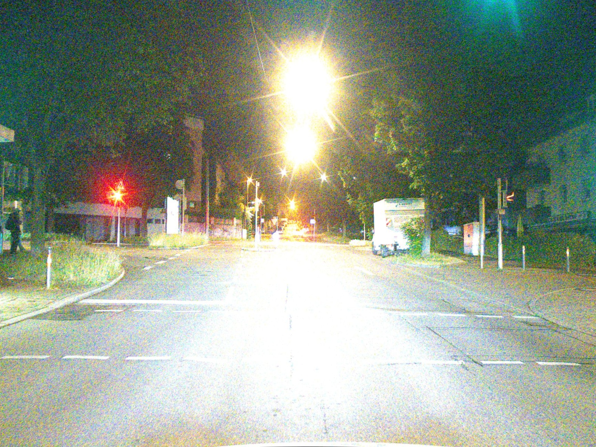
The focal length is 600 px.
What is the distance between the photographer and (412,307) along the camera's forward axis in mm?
12189

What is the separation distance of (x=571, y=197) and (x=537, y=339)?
116 feet

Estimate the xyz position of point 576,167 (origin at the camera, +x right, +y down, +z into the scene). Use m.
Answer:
(18.46, -3.55, 39.61)

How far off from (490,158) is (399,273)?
7.58 meters

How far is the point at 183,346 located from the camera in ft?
25.3

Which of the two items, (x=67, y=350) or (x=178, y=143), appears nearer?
(x=67, y=350)

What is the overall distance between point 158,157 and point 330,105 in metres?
15.0

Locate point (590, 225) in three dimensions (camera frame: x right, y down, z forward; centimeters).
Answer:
(1823, 9, 3720)

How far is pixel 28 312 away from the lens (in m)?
10.4

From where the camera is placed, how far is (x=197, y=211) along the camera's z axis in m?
72.4

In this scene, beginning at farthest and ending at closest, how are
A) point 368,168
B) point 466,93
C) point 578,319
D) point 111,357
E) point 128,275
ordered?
point 368,168 > point 466,93 > point 128,275 > point 578,319 > point 111,357

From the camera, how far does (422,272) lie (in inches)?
864

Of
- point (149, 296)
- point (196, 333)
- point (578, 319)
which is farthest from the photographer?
point (149, 296)

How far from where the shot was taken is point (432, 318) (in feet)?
34.5

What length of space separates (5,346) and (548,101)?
83.9 feet

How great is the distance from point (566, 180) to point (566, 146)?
2.30 meters

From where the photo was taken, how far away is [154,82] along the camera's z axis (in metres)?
19.4

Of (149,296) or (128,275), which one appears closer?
(149,296)

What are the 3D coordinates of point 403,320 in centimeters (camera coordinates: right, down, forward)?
(182, 159, 1030)

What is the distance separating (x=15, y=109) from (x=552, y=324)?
528 inches

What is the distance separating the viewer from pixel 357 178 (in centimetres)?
4486

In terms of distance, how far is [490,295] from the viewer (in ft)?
47.1

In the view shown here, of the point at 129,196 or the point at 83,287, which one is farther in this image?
the point at 129,196
